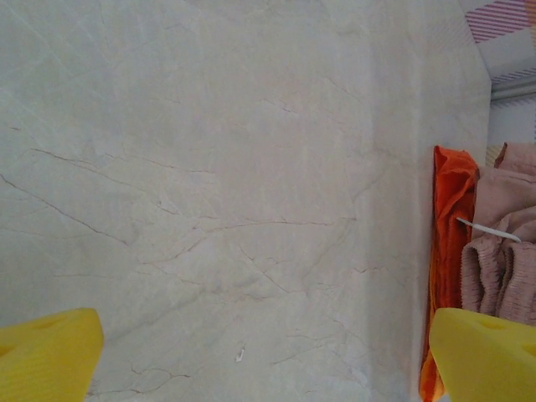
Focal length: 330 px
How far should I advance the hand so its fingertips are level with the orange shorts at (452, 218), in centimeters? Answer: Approximately 30.6 centimeters
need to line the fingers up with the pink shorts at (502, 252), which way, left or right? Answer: Right
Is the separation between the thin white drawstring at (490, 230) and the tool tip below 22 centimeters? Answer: No
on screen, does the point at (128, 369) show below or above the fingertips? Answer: Below
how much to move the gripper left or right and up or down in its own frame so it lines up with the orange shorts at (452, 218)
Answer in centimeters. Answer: 24.8 centimeters to the right and 13.4 centimeters down
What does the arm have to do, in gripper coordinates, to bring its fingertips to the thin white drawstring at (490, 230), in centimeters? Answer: 27.2 centimeters to the right, 13.0 centimeters down and 26.7 centimeters forward
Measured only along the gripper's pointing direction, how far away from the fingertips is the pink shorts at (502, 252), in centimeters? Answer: Approximately 24.7 centimeters
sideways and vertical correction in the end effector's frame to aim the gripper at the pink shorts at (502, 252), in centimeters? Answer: 27.9 centimeters to the right and 14.7 centimeters down
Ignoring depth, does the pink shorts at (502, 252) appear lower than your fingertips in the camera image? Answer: No
